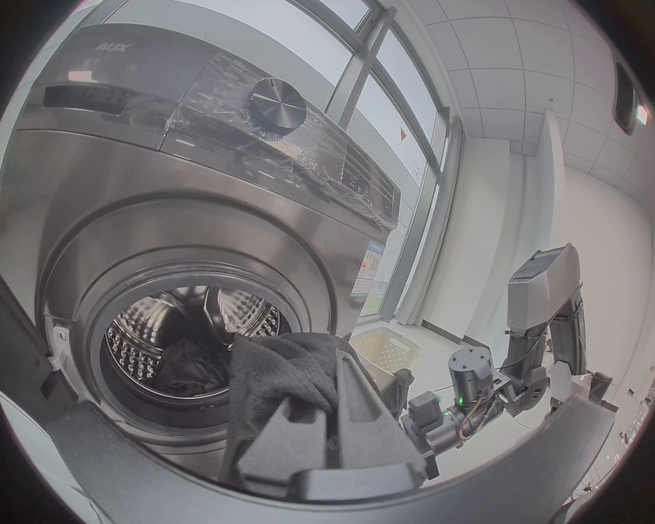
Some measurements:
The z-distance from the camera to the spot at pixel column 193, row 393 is 10.0 inches.
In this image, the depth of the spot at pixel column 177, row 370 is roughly 11.2 inches.
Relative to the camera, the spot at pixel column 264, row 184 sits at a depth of 6.3 inches.
